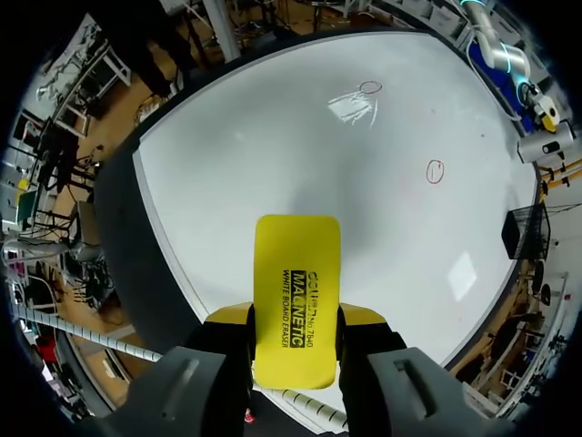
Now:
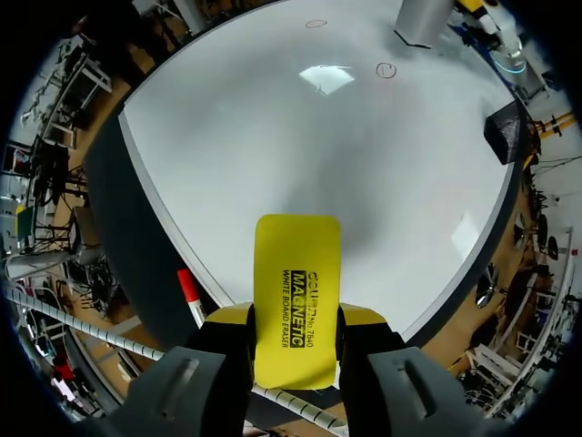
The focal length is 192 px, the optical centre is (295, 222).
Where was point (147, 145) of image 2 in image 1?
[171, 218]
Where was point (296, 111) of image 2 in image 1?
[345, 228]
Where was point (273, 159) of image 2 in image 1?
hidden
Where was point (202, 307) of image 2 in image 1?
hidden
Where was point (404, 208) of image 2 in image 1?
[416, 322]
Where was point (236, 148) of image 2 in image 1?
hidden
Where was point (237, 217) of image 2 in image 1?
hidden
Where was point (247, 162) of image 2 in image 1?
hidden
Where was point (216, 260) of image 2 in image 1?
hidden
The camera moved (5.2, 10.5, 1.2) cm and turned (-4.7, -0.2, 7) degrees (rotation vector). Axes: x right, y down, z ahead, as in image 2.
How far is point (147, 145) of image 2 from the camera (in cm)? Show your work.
Match in image 1: (171, 218)
Lens distortion: too large to triangulate
Estimated depth ≈ 19.3 cm
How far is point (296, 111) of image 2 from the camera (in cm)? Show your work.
Match in image 1: (345, 228)
Lens distortion: too large to triangulate
Estimated depth ≈ 18.5 cm
